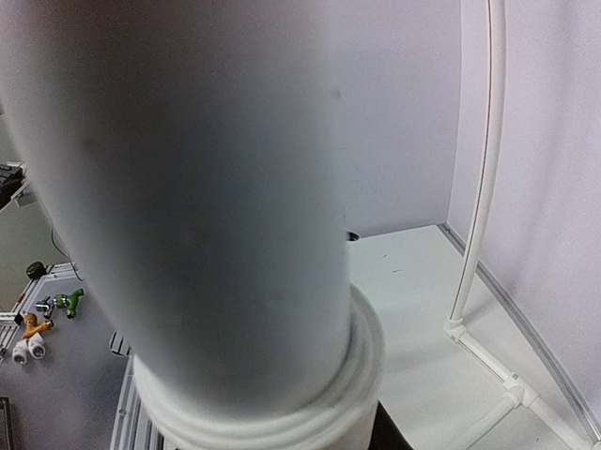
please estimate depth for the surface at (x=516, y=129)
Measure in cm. 54.3
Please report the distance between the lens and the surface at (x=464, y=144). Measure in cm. 76.0
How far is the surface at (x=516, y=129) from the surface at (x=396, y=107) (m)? 0.294
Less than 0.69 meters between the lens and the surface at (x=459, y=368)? yes
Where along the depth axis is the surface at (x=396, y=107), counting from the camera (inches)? 28.6
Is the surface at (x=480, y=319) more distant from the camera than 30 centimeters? yes
